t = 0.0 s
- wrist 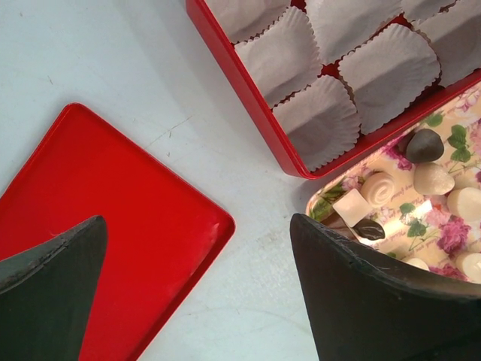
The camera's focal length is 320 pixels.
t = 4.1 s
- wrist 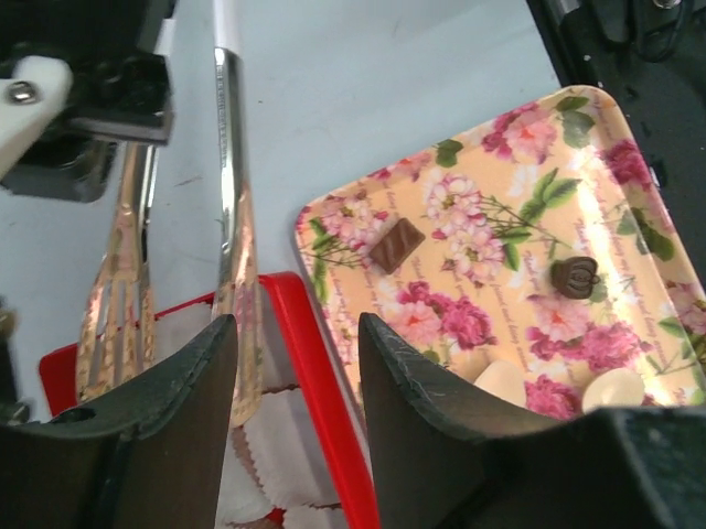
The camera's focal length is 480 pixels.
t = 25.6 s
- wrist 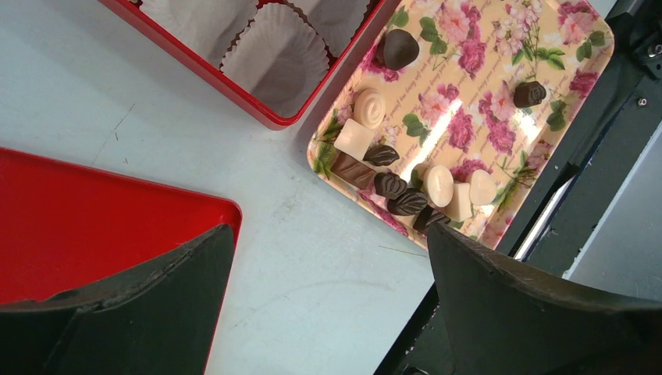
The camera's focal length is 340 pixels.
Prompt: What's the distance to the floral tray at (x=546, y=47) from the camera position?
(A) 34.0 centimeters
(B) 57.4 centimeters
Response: (A) 34.0 centimeters

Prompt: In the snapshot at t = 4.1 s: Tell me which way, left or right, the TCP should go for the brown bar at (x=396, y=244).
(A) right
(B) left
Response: (A) right

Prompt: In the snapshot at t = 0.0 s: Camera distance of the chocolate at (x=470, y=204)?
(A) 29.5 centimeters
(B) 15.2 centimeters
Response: (A) 29.5 centimeters

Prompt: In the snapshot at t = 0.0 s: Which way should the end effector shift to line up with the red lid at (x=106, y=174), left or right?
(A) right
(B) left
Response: (B) left

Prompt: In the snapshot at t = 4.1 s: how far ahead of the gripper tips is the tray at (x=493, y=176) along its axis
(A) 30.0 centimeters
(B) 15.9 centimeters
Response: (B) 15.9 centimeters

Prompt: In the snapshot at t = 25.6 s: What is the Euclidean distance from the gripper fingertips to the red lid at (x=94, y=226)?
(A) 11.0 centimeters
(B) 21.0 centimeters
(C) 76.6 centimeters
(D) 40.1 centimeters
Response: (B) 21.0 centimeters

